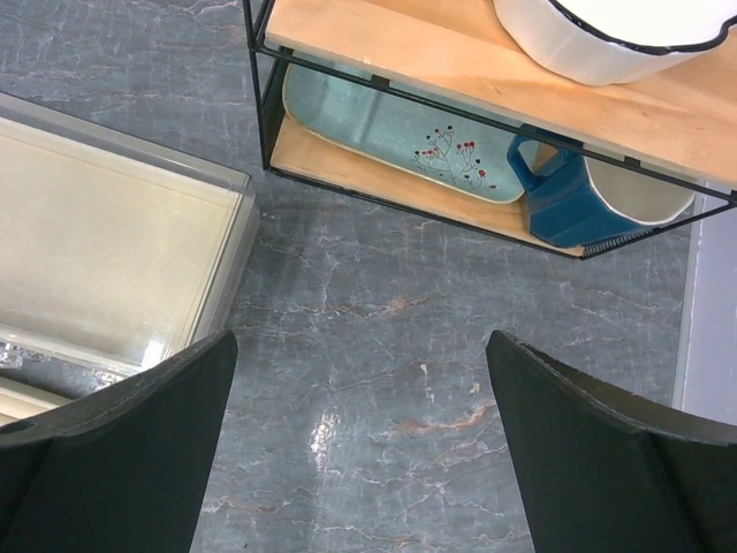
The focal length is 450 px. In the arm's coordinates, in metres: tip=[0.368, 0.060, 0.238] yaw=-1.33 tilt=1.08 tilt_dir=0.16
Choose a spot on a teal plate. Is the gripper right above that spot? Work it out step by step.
Teal plate: pixel (458, 152)
Spot straight below the gripper: (320, 359)
Offset right in the picture ≈ 0.114 m
Offset up in the picture ≈ 0.175 m
Picture right, in the arm's axes = (cos(yaw), sin(yaw)) = (cos(-1.33), sin(-1.33)) = (0.238, -0.971)
Picture up, in the arm's axes = (-sin(yaw), cos(yaw)) = (0.971, 0.238)
Move = offset right × picture right + offset up × picture up = 0.114 × (0.238, -0.971) + 0.175 × (0.971, 0.238) = (0.197, -0.069) m
Target = tip + move = (0.368, 0.060) + (0.197, -0.069) = (0.565, -0.009) m
Distance to move = √(0.197² + (-0.069)²) = 0.209 m
Lined up (within 0.02 m)? 0.209 ≥ 0.02, so no
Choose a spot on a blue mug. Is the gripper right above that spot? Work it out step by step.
Blue mug: pixel (584, 201)
Spot straight below the gripper: (320, 359)
Offset right in the picture ≈ 0.165 m
Offset up in the picture ≈ 0.099 m
Picture right, in the arm's axes = (cos(yaw), sin(yaw)) = (cos(-1.33), sin(-1.33)) = (0.238, -0.971)
Picture up, in the arm's axes = (-sin(yaw), cos(yaw)) = (0.971, 0.238)
Move = offset right × picture right + offset up × picture up = 0.165 × (0.238, -0.971) + 0.099 × (0.971, 0.238) = (0.135, -0.137) m
Target = tip + move = (0.368, 0.060) + (0.135, -0.137) = (0.503, -0.077) m
Distance to move = √(0.135² + (-0.137)²) = 0.192 m
Lined up (within 0.02 m)? 0.192 ≥ 0.02, so no
